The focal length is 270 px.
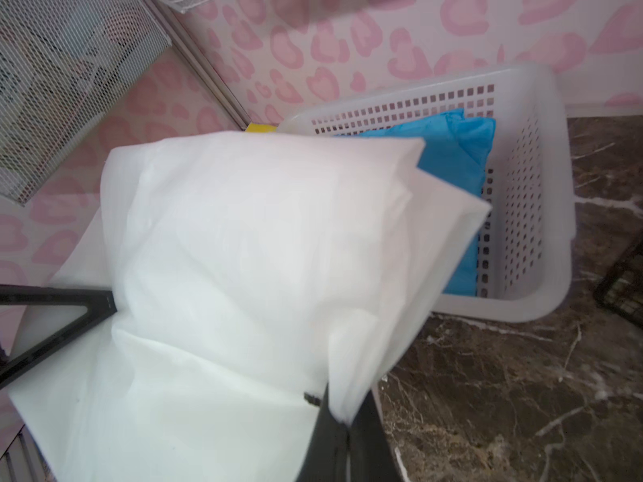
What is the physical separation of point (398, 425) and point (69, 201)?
64.9 cm

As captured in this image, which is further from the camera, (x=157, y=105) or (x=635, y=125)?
(x=157, y=105)

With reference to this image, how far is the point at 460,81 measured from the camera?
0.30m

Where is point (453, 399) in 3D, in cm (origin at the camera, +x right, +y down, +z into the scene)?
(12.8, 14.3, 25.2)

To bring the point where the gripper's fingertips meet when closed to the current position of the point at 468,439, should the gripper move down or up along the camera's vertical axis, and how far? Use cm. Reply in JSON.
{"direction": "down", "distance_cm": 11.6}

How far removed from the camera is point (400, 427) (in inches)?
10.33

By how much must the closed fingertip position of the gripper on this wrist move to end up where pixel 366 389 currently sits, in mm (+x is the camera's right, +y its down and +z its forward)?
(7, -9, -14)

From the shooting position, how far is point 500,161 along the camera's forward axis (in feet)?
1.08

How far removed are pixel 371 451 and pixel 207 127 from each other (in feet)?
2.50

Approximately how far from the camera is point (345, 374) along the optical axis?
0.08 meters

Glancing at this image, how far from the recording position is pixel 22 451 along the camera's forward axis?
50.9 cm

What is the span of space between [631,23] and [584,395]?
36.3cm

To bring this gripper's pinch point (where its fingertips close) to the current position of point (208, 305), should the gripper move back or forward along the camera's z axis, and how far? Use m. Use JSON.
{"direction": "forward", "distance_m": 0.025}

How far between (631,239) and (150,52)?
0.71 m

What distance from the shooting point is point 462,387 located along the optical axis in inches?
9.99

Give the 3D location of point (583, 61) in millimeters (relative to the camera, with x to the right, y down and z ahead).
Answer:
(325, -207, 312)

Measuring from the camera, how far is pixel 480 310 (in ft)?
0.61

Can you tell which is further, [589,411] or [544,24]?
[544,24]

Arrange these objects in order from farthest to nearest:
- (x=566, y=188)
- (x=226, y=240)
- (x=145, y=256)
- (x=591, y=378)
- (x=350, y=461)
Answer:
(x=591, y=378) > (x=566, y=188) > (x=145, y=256) > (x=226, y=240) > (x=350, y=461)

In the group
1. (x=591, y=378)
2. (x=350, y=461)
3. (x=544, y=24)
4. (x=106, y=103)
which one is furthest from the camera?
(x=106, y=103)

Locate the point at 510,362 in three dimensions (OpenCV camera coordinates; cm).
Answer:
(18.0, 10.8, 24.5)

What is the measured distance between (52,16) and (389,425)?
0.68m

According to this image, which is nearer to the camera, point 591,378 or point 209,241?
point 209,241

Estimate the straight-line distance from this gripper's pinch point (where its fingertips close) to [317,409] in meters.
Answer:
0.02

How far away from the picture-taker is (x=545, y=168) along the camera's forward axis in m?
0.21

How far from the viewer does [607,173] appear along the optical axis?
0.916ft
